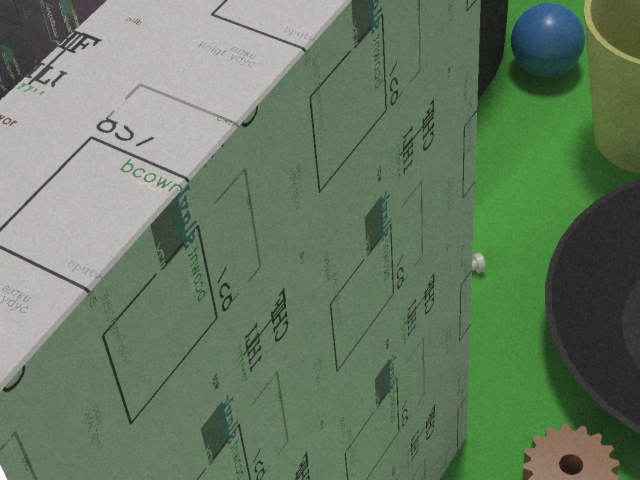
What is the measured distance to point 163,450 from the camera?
13.10 inches

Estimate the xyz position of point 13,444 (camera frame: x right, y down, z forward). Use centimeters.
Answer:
(-6.2, 4.1, 27.2)

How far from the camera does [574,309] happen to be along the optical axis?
24.16 inches

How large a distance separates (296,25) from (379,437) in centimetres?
20.3

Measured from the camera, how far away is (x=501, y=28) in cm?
72.4

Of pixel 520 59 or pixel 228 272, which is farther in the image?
pixel 520 59

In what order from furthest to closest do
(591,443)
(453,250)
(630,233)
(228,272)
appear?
(630,233) > (591,443) > (453,250) > (228,272)

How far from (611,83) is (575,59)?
0.078m

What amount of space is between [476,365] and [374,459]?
14.2 centimetres

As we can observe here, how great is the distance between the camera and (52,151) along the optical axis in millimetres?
301

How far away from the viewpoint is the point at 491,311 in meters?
0.637

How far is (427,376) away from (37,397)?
0.254m

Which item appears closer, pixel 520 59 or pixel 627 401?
pixel 627 401

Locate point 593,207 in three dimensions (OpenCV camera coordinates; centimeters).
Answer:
(13.1, -1.6, 64.3)

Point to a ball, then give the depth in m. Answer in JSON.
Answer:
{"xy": [547, 40], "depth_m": 0.710}

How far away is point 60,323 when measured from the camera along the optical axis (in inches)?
10.63

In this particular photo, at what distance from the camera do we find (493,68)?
0.734 metres

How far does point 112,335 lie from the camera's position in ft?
0.950
